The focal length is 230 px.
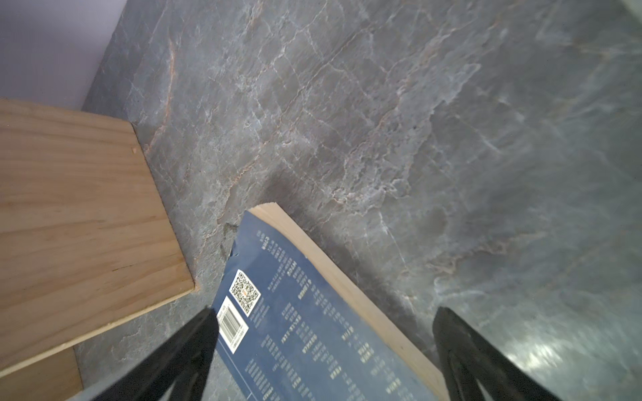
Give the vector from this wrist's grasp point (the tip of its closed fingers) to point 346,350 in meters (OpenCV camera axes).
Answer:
(0.013, 0.033, 0.033)

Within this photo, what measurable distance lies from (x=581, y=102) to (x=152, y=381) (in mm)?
174

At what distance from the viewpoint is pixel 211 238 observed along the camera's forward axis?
199mm

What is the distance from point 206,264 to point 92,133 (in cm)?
16.4

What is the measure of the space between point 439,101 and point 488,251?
0.072m

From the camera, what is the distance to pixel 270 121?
6.44 inches

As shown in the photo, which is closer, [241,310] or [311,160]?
[311,160]

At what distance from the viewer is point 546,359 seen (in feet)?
0.320

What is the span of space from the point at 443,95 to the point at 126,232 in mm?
256

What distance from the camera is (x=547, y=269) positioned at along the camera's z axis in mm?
96

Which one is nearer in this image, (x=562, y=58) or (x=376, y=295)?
(x=562, y=58)

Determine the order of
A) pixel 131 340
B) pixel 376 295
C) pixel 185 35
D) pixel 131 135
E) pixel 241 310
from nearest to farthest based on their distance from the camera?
1. pixel 376 295
2. pixel 241 310
3. pixel 185 35
4. pixel 131 135
5. pixel 131 340

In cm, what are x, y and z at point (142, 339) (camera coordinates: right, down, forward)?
(-21.8, 16.4, 26.9)

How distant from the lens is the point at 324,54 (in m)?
0.142

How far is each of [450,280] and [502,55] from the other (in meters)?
0.101

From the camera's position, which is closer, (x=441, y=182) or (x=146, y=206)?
(x=441, y=182)

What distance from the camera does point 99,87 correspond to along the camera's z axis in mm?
299

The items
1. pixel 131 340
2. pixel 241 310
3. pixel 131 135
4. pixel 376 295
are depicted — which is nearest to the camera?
pixel 376 295

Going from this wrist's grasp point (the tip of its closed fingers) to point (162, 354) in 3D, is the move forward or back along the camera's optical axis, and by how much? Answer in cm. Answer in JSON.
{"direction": "back", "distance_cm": 2.6}

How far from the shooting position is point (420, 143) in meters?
0.118

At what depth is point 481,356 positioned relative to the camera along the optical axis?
70 millimetres

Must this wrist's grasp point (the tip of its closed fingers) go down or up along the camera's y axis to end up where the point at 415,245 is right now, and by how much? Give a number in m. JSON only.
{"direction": "up", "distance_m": 0.024}

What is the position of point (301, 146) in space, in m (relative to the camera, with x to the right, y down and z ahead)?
(-0.016, -0.029, 0.152)

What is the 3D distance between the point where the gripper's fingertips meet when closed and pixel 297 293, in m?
0.051

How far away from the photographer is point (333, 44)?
0.455 ft

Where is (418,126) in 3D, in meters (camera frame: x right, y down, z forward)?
(0.049, -0.032, 0.118)

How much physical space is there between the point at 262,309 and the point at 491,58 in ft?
0.619
